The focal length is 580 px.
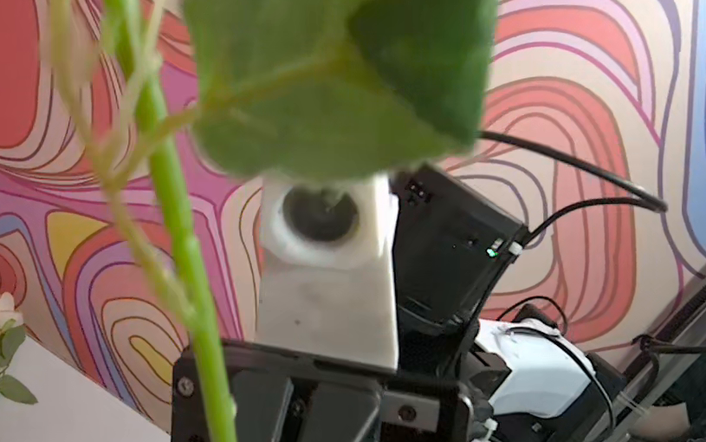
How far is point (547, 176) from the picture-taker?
723 mm

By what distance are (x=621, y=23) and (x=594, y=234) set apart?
20.3 cm

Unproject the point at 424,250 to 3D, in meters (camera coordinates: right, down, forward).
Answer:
(0.028, 0.013, 0.263)

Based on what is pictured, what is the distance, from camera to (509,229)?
10.52 inches

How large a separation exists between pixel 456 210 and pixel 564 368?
28.1 cm

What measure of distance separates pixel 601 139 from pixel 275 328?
58.9cm

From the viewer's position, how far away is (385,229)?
0.18 metres

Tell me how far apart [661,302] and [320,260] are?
659 mm

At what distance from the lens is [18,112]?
2.403 feet

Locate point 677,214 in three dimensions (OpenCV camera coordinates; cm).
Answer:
(33.2, 0.1, 72.4)

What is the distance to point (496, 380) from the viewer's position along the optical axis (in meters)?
0.39

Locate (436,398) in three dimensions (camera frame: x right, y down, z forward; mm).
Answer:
(26, 56, 200)

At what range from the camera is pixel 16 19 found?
712mm

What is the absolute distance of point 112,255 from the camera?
759mm

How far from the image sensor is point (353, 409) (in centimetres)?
17.4

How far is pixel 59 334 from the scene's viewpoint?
0.79 m
